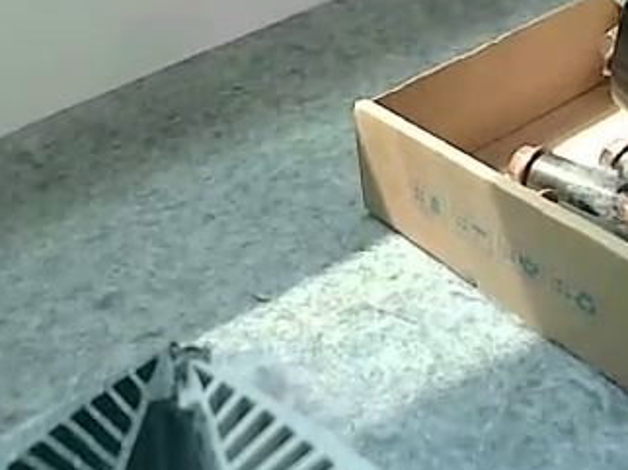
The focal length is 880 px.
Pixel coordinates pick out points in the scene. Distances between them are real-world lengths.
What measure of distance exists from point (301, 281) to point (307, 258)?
0.015m

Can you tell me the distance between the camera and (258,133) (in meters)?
0.437

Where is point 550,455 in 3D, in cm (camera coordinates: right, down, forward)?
(6.8, 6.4, 26.7)

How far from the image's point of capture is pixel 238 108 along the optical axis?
0.459m

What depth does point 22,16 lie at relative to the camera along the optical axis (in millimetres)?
453

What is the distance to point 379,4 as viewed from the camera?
540mm

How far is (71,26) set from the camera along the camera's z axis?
47.0 centimetres

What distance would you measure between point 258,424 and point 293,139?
321 mm

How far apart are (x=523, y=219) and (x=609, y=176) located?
0.232ft

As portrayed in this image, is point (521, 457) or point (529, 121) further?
point (529, 121)

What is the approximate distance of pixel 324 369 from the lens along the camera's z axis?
0.303 m

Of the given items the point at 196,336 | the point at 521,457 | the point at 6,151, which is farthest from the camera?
the point at 6,151

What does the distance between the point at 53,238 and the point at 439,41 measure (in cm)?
23.7

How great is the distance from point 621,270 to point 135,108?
29.5 centimetres

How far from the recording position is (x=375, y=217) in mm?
369

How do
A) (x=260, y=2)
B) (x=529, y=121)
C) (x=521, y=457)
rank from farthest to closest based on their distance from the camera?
1. (x=260, y=2)
2. (x=529, y=121)
3. (x=521, y=457)

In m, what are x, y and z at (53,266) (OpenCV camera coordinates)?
(-0.112, 0.014, 0.370)

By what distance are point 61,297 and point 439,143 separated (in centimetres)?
16.3

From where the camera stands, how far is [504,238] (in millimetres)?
298

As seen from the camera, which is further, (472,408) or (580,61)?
(580,61)

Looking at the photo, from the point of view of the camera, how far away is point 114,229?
0.387 m

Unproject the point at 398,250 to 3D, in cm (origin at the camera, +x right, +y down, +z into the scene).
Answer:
(3.3, 0.6, 35.0)

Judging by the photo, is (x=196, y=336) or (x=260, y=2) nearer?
(x=196, y=336)
